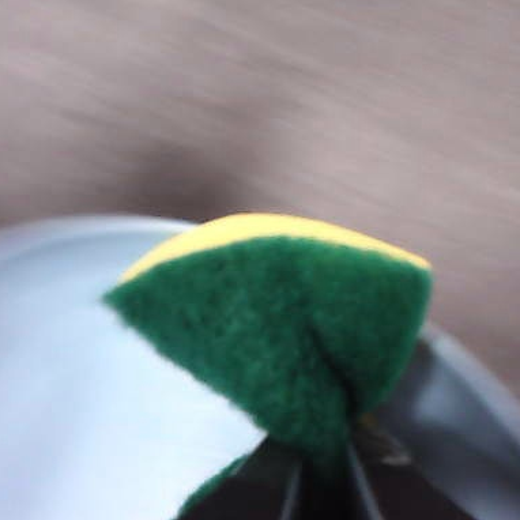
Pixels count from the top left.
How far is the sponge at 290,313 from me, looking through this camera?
About 4.4in.
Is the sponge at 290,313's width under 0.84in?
no
